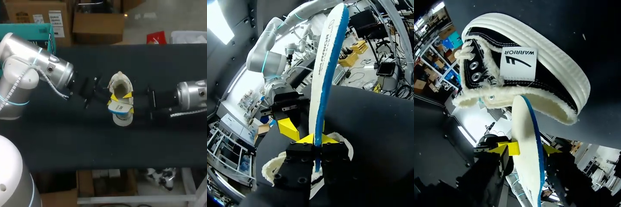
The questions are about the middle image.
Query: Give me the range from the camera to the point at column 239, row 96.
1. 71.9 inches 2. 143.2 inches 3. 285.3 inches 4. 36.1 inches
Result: 2
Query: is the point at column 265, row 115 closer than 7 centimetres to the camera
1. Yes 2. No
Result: 2
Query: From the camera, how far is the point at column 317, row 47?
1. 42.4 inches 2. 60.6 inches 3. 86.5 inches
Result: 2
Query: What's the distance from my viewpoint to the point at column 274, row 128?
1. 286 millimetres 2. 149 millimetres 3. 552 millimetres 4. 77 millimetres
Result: 3
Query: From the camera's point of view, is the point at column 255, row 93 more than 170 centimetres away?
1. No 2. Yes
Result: 2
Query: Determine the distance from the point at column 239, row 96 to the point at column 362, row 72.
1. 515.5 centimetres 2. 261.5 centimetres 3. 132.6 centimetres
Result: 1
